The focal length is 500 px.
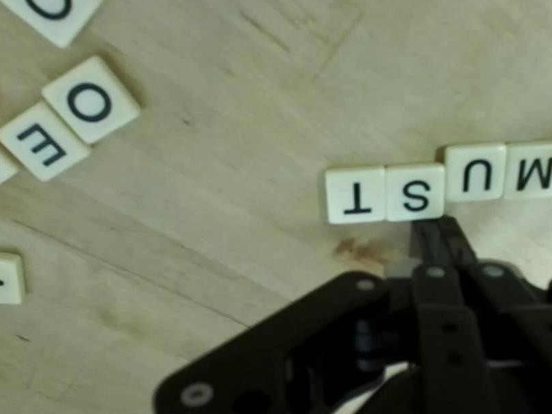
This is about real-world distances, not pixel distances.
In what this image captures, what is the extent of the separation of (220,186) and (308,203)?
0.028 m

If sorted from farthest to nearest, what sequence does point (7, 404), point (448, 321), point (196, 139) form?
point (7, 404) → point (196, 139) → point (448, 321)

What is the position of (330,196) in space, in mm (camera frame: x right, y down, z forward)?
(17, -3, 156)

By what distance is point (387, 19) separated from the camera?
0.432 feet

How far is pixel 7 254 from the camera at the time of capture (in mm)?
176

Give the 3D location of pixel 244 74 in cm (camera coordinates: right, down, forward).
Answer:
(-0.8, -3.7, 14.2)

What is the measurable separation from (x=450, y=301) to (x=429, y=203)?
54 mm

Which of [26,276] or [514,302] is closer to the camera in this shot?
[514,302]

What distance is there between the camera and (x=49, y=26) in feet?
0.443

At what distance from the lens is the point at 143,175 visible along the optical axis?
0.525ft

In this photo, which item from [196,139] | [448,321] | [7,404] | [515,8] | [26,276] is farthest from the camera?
[7,404]

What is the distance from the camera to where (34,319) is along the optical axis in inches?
7.53

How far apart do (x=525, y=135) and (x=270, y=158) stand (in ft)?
0.260

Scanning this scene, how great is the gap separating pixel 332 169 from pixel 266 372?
0.078 m

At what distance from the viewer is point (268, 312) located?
186 millimetres

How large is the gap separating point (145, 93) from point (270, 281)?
7.5cm

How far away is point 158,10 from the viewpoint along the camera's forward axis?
0.443 ft

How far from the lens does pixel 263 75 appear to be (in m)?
0.142

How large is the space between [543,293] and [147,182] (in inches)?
4.65

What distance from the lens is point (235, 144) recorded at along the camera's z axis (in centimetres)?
15.3

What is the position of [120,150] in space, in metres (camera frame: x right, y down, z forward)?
(-0.046, -0.017, 0.156)

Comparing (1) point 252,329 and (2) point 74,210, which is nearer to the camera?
(1) point 252,329

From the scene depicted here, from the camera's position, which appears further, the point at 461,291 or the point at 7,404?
the point at 7,404
